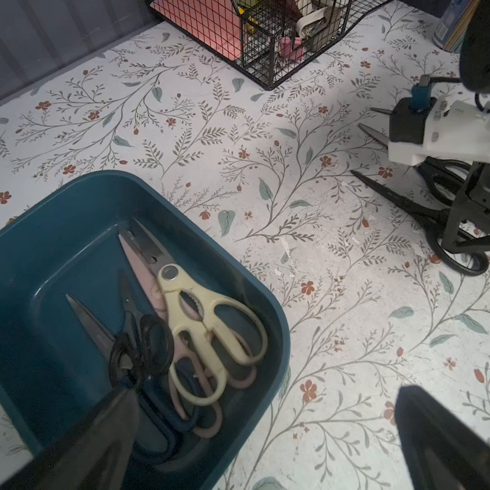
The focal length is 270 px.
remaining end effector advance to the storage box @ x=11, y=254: 14.3 cm
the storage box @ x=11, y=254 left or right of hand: left
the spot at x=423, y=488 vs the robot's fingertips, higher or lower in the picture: lower
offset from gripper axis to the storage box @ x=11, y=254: left 21.5 cm and down 2.6 cm
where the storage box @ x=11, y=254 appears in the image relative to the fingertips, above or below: above
